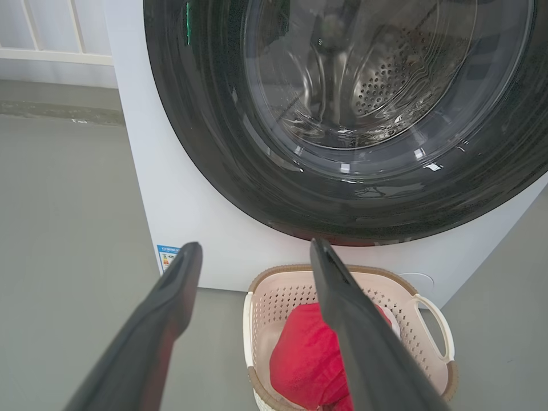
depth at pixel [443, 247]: 46.1 cm
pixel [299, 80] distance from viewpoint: 33.6 cm
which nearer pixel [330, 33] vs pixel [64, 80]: Pixel [330, 33]
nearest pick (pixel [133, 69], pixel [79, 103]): Pixel [133, 69]
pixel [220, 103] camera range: 30.8 cm
